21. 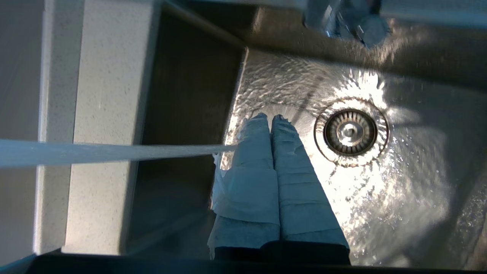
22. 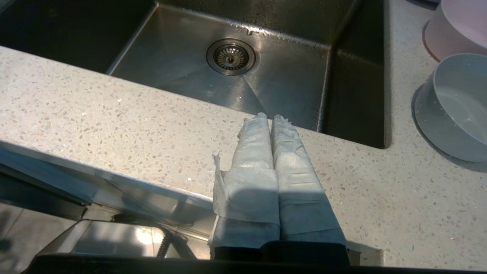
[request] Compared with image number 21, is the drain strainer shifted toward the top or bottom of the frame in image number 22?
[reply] top
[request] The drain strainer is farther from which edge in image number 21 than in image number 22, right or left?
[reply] left
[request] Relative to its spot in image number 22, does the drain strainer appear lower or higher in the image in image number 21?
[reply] lower
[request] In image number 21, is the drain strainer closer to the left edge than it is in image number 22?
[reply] no
